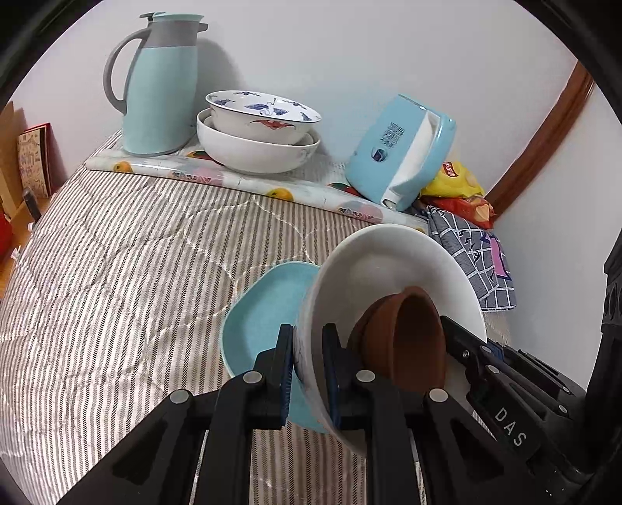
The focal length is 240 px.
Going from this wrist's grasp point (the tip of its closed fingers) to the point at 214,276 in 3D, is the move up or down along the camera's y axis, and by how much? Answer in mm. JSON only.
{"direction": "up", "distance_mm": 28}

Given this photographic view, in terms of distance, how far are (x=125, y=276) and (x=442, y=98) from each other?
0.623 metres

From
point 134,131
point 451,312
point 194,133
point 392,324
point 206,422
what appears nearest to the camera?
point 206,422

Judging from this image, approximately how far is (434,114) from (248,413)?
38.8 centimetres

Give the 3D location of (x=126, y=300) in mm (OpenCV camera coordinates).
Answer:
(-178, 29, 185)

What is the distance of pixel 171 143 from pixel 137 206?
0.133 metres

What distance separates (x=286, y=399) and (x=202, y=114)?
1.237ft

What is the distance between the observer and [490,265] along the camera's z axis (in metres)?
0.391

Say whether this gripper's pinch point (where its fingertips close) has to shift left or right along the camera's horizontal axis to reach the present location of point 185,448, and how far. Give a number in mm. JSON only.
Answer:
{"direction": "left", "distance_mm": 35}

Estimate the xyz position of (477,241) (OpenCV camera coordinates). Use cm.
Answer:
(34.1, -5.7, 38.8)

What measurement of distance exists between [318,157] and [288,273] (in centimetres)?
31.9

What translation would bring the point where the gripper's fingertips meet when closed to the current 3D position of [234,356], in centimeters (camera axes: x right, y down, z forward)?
(-5.4, 3.1, 3.7)

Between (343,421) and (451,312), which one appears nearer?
(343,421)

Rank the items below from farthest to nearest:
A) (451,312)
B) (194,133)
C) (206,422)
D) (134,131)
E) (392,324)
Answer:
(194,133) → (134,131) → (451,312) → (392,324) → (206,422)

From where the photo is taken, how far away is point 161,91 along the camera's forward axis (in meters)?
0.217

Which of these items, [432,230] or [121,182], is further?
[432,230]

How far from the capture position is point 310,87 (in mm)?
350

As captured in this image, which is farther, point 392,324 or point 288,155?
point 288,155

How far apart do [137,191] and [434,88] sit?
0.566 meters

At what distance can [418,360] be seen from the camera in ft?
0.398

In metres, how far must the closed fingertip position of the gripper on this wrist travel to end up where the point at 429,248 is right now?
0.088

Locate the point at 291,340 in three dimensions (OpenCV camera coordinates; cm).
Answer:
(-0.7, 3.0, 10.0)

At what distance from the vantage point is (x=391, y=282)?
0.468ft

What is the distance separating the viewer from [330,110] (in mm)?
390

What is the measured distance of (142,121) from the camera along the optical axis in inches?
9.41

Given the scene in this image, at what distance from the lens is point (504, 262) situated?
16.41 inches

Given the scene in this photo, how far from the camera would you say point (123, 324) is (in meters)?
0.172
